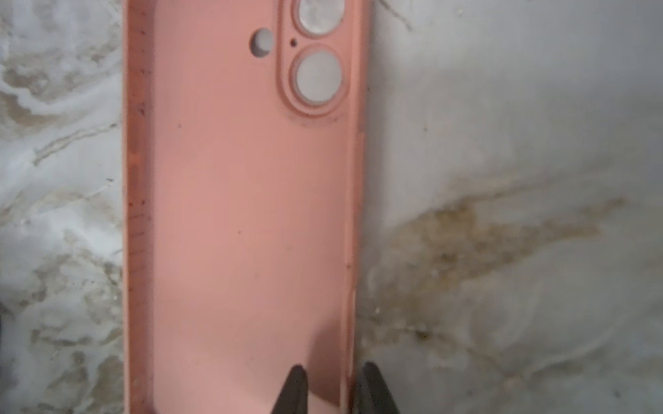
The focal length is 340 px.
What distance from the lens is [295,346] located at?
103 millimetres

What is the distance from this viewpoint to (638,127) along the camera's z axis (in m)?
0.076

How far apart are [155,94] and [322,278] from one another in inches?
3.02

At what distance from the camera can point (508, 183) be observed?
0.276 feet

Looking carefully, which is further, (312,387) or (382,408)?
(312,387)

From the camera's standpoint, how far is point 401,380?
3.82 inches

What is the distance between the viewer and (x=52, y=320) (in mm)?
133

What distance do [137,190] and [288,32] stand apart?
0.067 meters

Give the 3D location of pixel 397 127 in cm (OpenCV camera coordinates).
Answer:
(1.8, -2.0, 9.0)

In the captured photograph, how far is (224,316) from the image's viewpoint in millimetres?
109

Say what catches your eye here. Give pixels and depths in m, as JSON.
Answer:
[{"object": "pink phone case", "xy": [245, 204], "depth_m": 0.103}]

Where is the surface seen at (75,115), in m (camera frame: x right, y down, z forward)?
(-0.091, -0.031, 0.121)

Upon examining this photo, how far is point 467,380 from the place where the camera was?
9.2cm

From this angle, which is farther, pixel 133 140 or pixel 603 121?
pixel 133 140

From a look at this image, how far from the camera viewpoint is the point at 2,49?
127 millimetres

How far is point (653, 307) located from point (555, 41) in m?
0.063

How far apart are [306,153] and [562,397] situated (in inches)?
3.47
